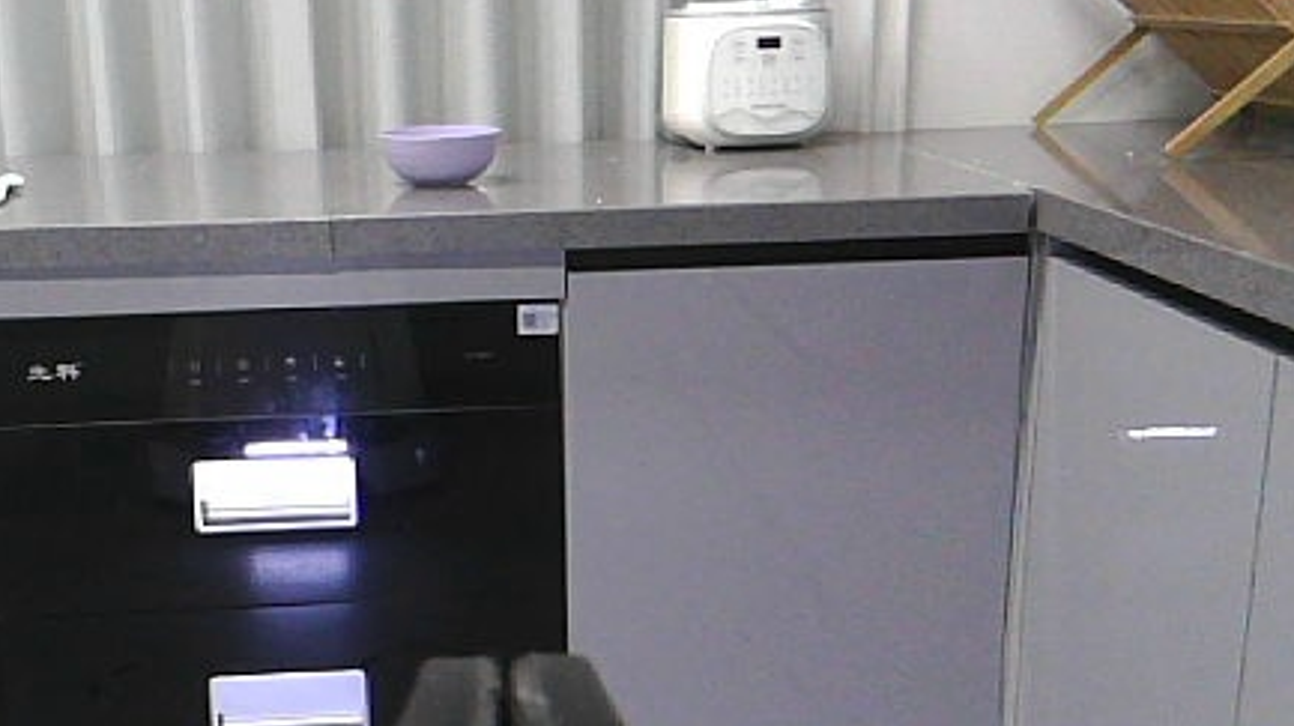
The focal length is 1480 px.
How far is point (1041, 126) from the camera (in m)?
1.987
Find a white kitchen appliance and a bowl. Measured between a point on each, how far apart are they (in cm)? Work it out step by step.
White kitchen appliance: pixel (745, 22), depth ≈ 179.0 cm
Bowl: pixel (434, 156), depth ≈ 154.7 cm
Offset in the image plane ≈ 41.4 cm
Depth offset = 179.0 − 154.7 = 24.3 cm
Total distance = √(offset in the image plane² + depth offset²) = √(41.4² + 24.3²) = 48.0 cm
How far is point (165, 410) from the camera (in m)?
1.458
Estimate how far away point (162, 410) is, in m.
1.457
